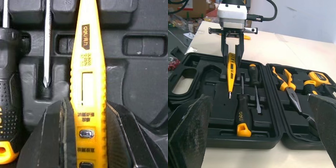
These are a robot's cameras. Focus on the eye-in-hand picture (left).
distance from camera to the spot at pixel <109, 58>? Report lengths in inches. I'd estimate 4.3 in.
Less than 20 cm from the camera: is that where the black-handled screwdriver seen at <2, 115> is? yep
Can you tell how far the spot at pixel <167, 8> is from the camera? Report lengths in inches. 4.3 in from the camera.
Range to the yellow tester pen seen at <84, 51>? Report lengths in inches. 3.8 in or so.
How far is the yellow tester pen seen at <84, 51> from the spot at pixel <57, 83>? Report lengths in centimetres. My estimate is 2.7 cm.
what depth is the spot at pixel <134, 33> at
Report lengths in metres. It's about 0.111 m away.
